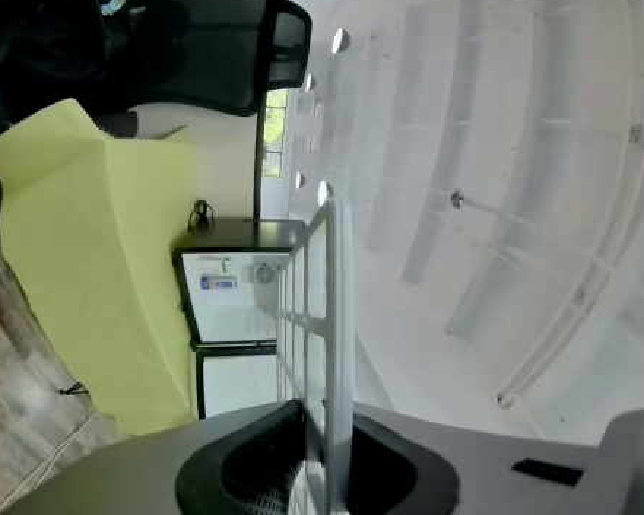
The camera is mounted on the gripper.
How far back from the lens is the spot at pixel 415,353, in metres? Looks like 2.251 metres.
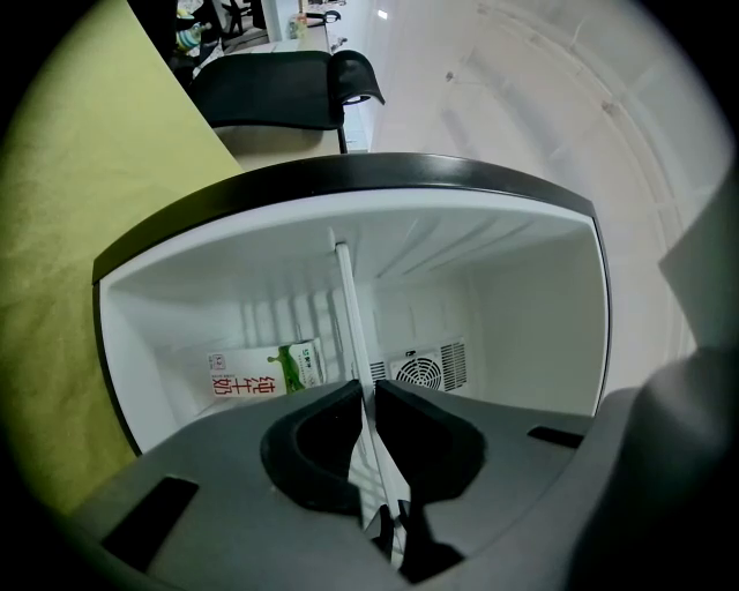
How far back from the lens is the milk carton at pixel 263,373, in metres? Looks like 0.138 metres.
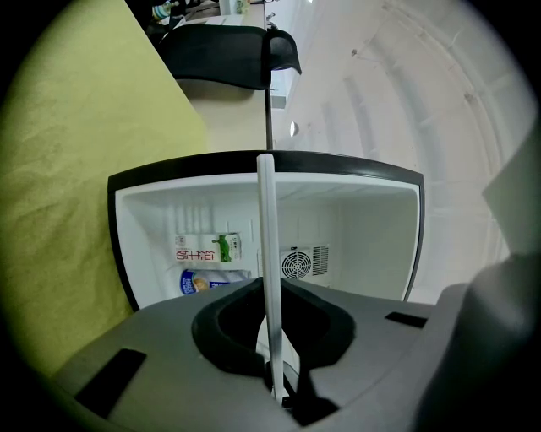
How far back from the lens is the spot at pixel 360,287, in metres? Looks like 0.248 metres.
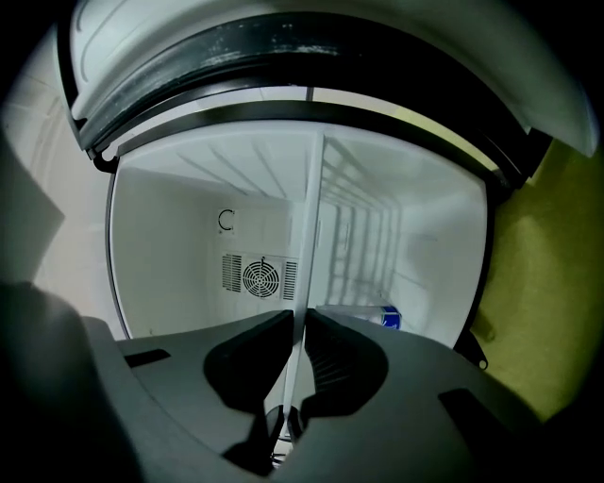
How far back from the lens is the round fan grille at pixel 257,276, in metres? Looks like 0.293 metres.
